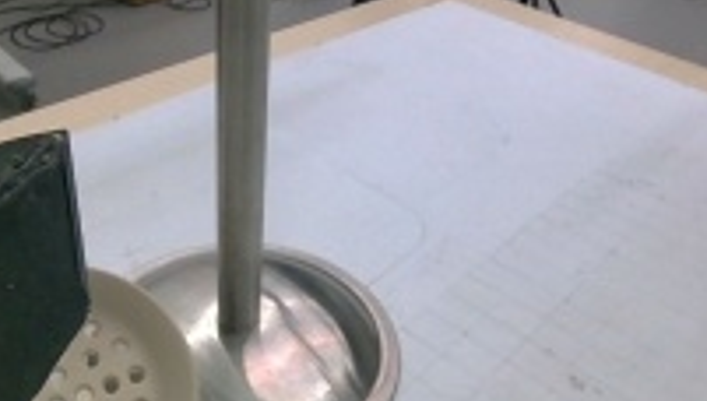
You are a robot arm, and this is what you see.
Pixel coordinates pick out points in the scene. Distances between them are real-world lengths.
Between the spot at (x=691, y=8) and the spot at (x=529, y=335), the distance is 2828 millimeters.
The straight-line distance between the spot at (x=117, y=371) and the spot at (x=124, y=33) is 1992 millimeters.
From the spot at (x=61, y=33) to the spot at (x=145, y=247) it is 1898 millimeters.
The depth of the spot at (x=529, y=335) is 384 millimeters.
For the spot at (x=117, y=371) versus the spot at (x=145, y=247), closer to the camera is the spot at (x=117, y=371).
